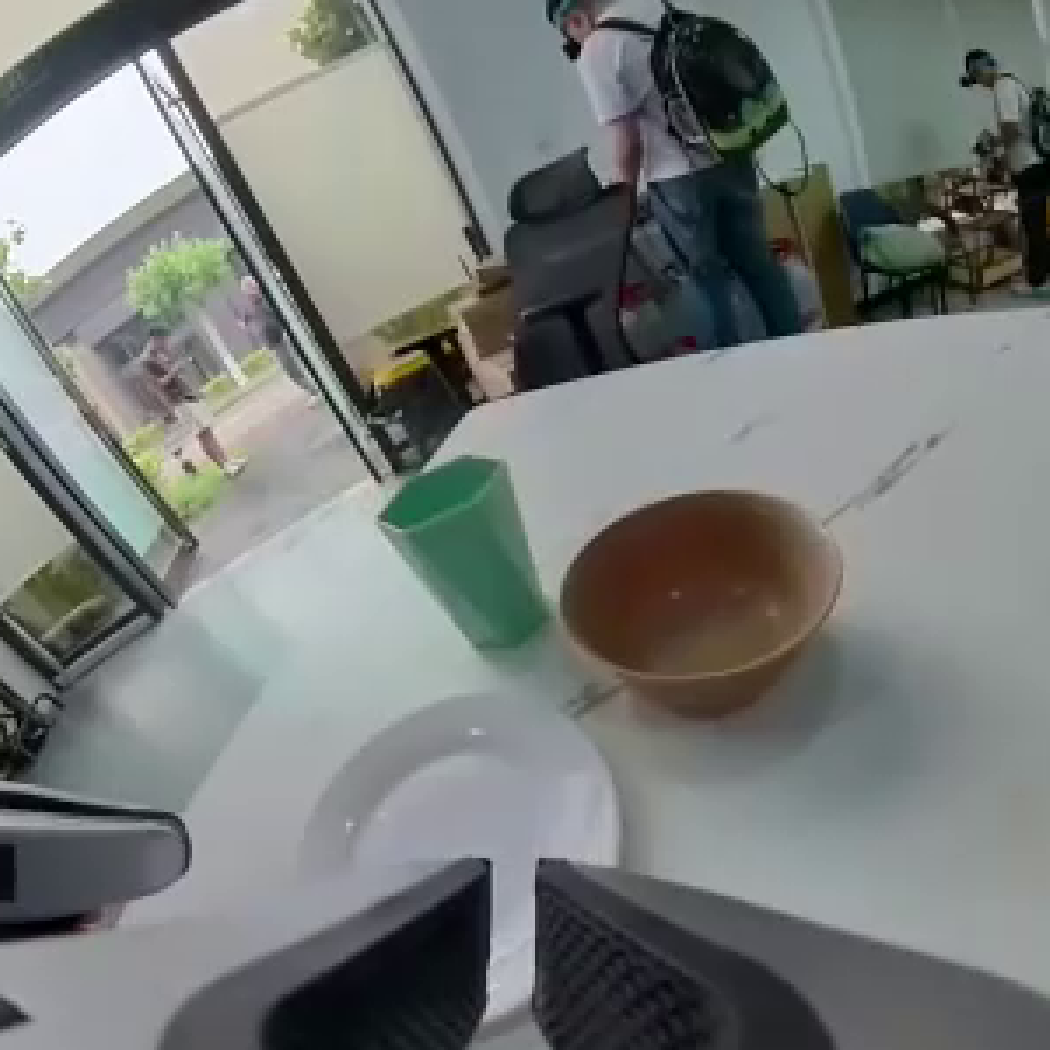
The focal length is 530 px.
For the upright green cup, the width is 5.6 cm.
The longest side of the upright green cup is approximately 10.6 cm.
